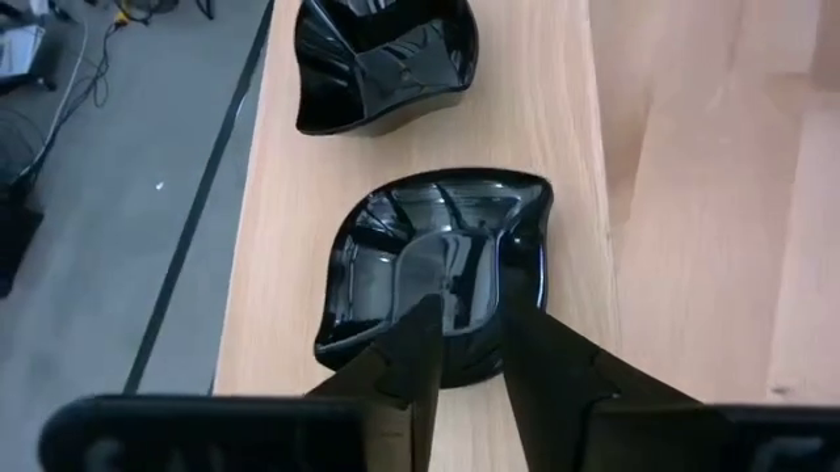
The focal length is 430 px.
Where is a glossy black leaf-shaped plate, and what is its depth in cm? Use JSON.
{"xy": [441, 236], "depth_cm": 16.4}
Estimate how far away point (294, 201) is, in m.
0.235
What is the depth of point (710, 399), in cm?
26.2
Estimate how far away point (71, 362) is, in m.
1.875
